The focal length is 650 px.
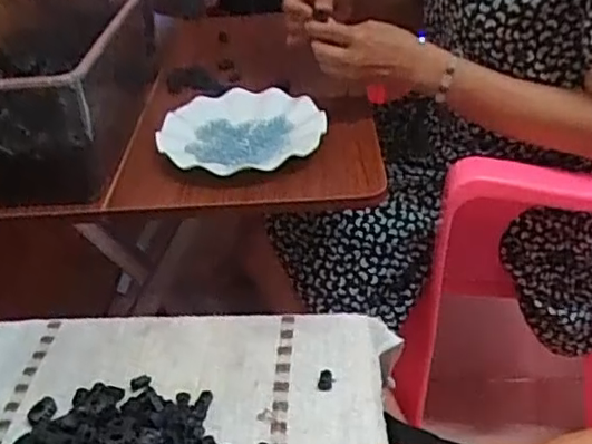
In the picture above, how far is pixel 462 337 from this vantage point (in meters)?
1.116

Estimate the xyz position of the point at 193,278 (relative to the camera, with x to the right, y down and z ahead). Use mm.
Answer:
(-197, 108, 1248)

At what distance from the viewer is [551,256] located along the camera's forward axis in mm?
802

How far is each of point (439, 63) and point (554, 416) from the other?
2.435ft

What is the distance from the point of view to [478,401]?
1.172 meters

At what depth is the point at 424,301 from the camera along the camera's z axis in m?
0.830

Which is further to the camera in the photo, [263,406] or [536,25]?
[536,25]

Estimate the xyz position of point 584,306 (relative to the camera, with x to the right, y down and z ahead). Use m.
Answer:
(0.357, 0.104, 0.828)

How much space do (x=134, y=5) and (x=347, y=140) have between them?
309 mm

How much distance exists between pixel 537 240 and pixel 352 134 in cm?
26.2

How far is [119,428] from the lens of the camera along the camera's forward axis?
0.432 meters

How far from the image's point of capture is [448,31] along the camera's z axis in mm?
769

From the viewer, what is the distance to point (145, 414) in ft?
1.497

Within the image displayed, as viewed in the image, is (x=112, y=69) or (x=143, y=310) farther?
(x=143, y=310)

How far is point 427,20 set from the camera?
2.747ft

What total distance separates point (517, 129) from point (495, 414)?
25.64 inches

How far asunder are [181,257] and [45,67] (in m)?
0.470

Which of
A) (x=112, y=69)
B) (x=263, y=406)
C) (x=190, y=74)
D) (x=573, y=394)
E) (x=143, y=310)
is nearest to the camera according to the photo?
(x=263, y=406)

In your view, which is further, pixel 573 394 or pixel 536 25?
pixel 573 394

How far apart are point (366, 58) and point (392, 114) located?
0.272 meters

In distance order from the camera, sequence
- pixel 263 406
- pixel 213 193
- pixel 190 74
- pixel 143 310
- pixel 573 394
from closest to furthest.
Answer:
pixel 263 406 < pixel 213 193 < pixel 190 74 < pixel 573 394 < pixel 143 310

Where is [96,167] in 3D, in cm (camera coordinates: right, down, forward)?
(-22.4, -6.1, 72.6)

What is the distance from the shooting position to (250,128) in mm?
743
